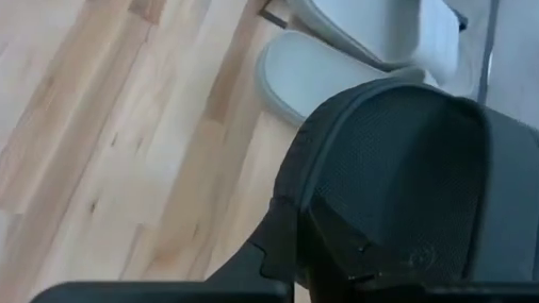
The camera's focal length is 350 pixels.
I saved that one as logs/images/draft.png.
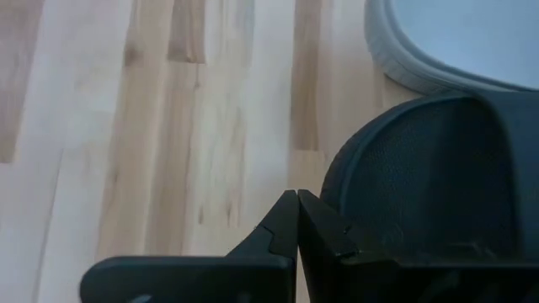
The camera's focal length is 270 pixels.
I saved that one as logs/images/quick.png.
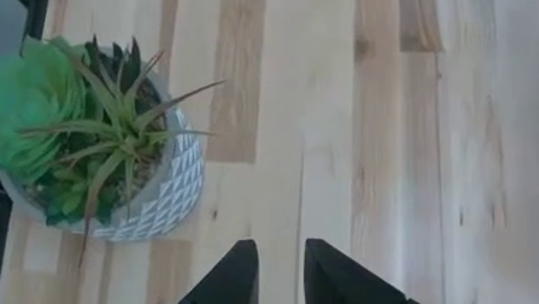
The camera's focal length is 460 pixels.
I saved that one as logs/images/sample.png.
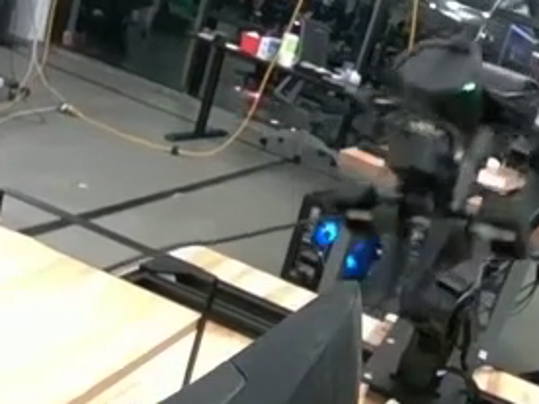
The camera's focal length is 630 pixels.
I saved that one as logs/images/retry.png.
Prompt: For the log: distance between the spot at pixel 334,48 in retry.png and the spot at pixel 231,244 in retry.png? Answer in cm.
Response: 224.6 cm

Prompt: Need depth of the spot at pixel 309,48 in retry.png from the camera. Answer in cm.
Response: 491.2 cm

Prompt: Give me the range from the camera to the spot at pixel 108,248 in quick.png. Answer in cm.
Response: 25.1 cm

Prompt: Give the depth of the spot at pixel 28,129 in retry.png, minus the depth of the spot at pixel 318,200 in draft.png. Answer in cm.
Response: 403.8 cm

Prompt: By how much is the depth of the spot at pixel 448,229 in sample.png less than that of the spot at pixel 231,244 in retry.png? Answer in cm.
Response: 288.7 cm

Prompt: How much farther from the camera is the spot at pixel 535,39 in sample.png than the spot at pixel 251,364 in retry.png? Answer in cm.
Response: 37.4 cm

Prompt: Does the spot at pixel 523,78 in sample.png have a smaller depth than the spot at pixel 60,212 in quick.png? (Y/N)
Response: N

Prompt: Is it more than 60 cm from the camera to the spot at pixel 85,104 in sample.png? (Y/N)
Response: N

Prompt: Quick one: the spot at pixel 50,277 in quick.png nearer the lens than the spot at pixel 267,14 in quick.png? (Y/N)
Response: Y

